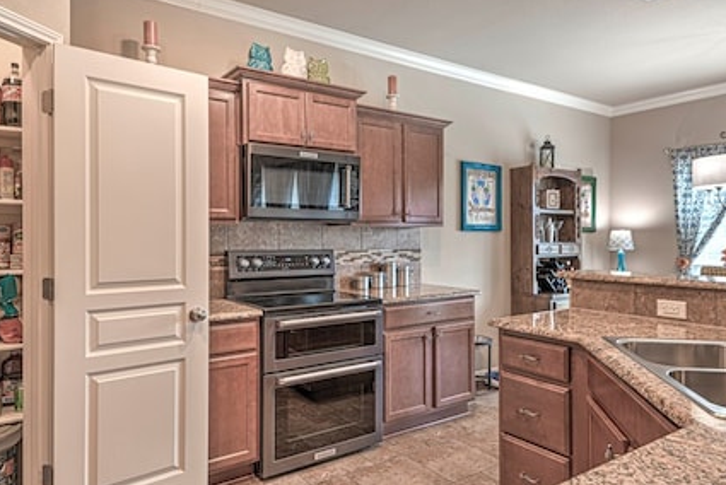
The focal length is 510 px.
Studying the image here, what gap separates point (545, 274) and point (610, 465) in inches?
163

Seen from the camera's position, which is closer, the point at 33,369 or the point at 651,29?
the point at 33,369

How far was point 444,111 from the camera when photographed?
4.41 meters

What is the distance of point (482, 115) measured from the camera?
465 centimetres

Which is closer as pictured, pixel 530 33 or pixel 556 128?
pixel 530 33

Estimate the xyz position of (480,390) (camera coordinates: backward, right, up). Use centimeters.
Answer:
(-426, 100, -125)

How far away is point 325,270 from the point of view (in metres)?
3.55

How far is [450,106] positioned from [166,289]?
3.02 m

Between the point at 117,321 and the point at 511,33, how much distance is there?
3.18m

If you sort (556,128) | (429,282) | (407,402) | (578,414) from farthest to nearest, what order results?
(556,128) → (429,282) → (407,402) → (578,414)

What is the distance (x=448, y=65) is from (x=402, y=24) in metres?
0.92

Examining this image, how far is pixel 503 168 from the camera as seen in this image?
15.6ft

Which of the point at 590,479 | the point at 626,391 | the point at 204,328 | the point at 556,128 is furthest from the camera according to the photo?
the point at 556,128

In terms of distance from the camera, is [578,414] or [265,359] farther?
[265,359]

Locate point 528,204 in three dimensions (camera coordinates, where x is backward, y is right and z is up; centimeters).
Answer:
(-463, 150, 34)

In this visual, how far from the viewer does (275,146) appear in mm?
2995

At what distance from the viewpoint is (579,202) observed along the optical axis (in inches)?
196

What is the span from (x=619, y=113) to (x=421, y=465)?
463 centimetres

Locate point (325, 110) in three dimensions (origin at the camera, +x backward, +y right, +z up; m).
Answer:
(-3.22, -0.23, 0.82)

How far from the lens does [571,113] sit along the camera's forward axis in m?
5.38

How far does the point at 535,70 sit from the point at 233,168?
2.97 metres

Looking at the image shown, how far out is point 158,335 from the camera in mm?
2262

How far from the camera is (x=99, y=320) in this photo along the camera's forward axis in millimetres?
2107
